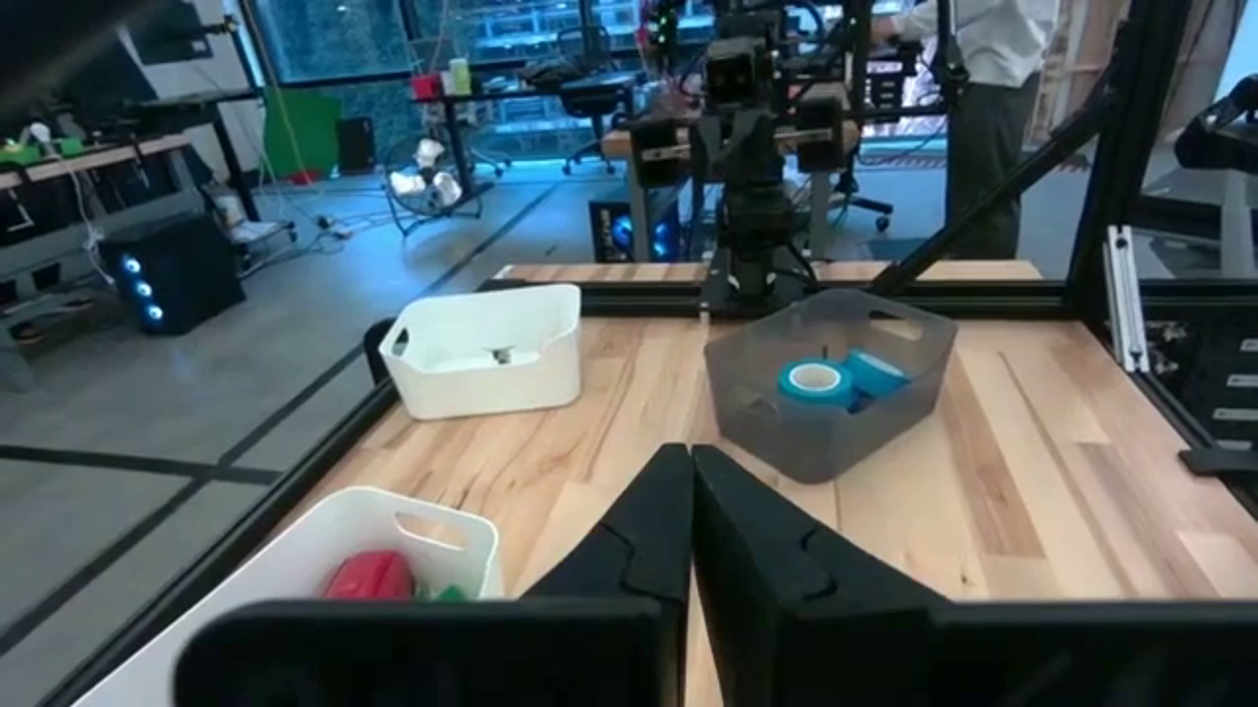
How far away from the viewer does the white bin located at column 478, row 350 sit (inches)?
Roughly 28.8in.
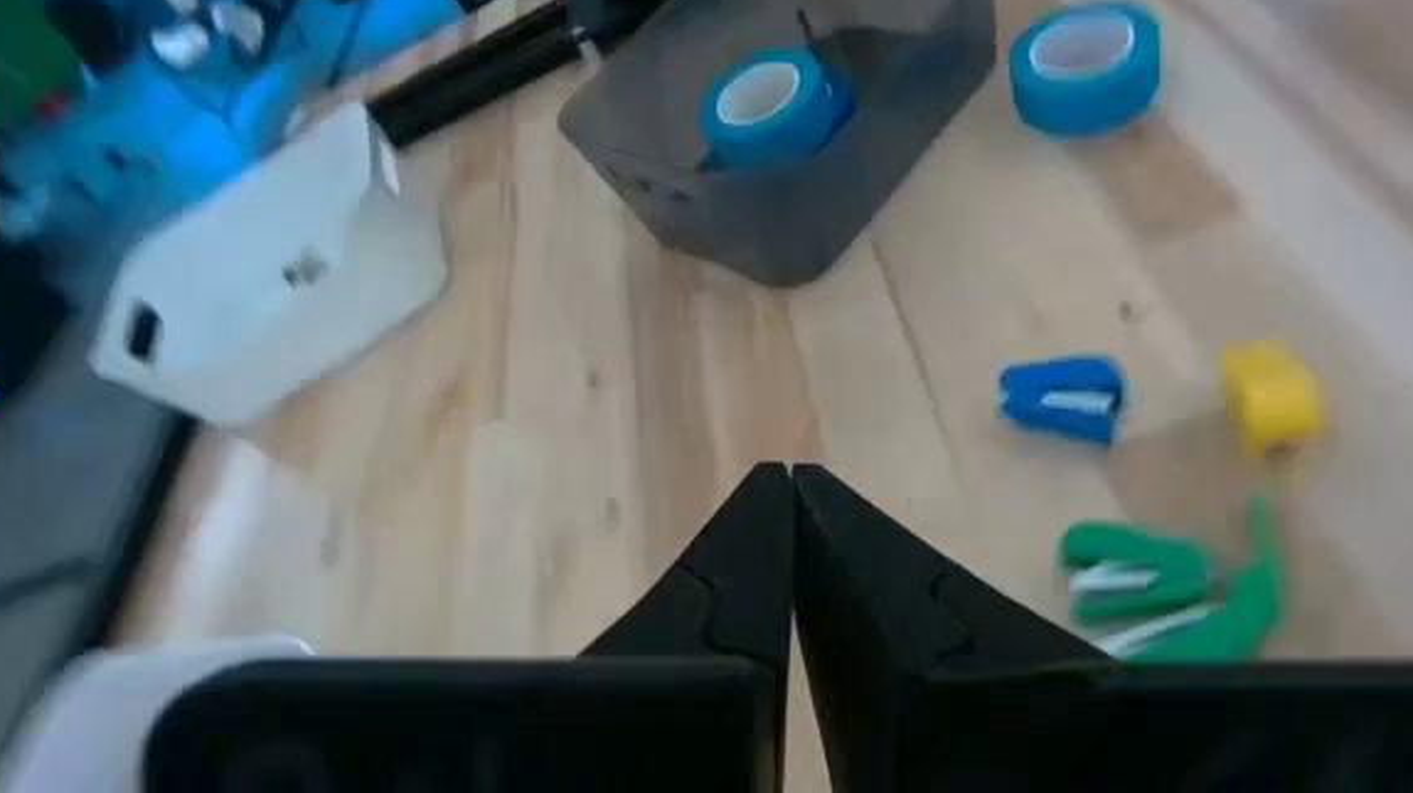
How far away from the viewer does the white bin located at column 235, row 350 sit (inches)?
Roughly 17.9in.
